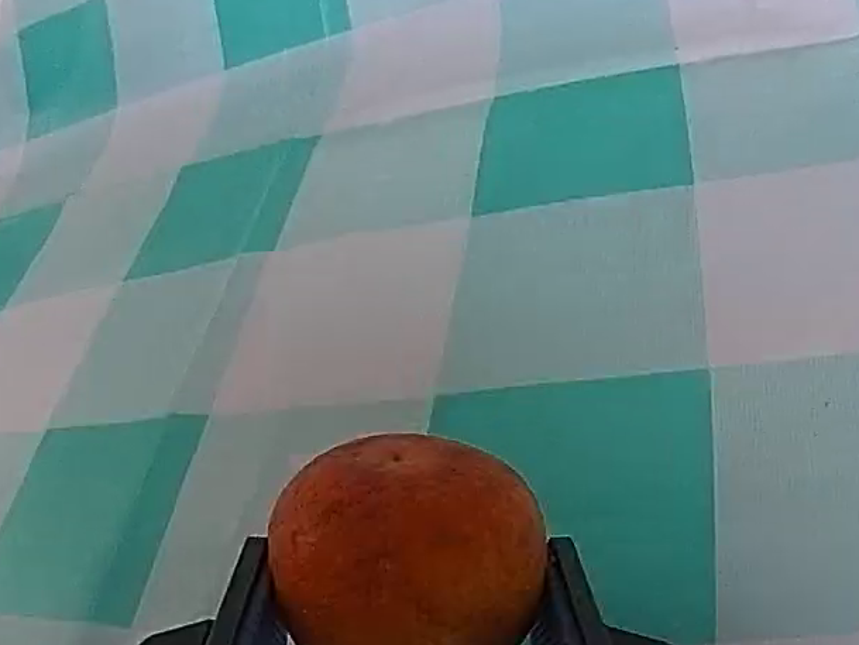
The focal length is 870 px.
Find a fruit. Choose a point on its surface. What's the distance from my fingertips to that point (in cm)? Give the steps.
Where the fingertips would meet: at (416, 592), depth ≈ 12.9 cm
Fruit: at (405, 546), depth ≈ 10.3 cm
Forward = object depth − fingertip depth = 10.3 − 12.9 = -2.6 cm
Right of the fingertips ≈ -0.2 cm
Down from the fingertips ≈ -1.3 cm
Distance = √(forward² + right² + down²) = √((-2.6)² + (-0.2)² + (-1.3)²) = 2.9 cm
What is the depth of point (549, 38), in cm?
26.1
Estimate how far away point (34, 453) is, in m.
0.22
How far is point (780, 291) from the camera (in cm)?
16.5
